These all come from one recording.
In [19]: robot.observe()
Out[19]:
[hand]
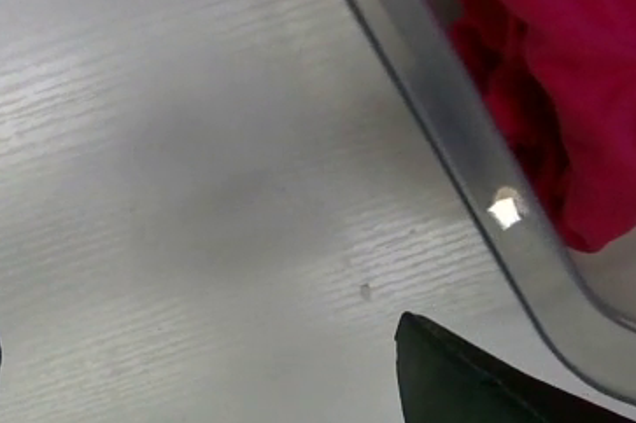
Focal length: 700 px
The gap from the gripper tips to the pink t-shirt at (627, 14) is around 121 mm.
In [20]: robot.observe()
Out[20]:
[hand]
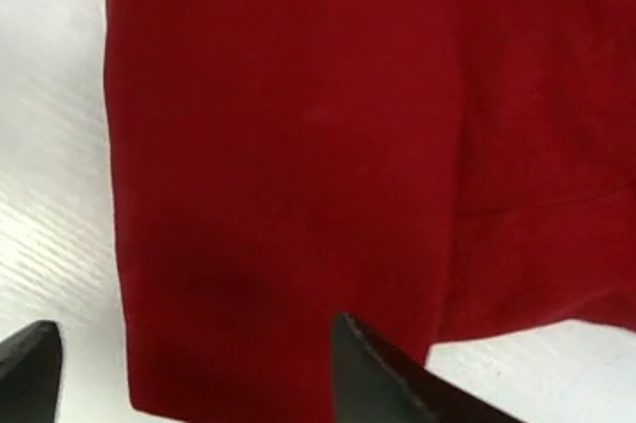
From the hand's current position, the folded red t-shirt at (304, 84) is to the right.
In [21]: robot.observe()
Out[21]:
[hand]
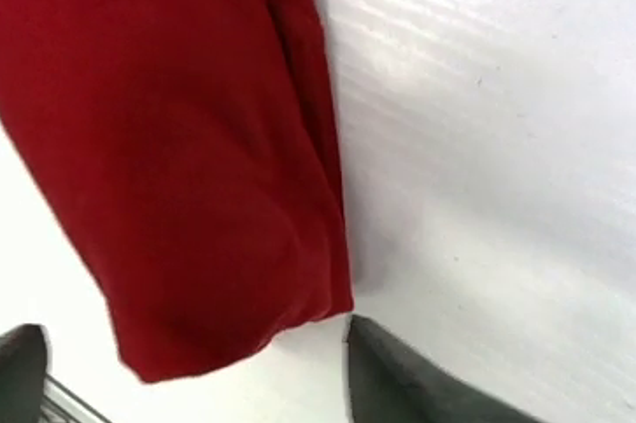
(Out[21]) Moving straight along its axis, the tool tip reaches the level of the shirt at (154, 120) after 62 mm.
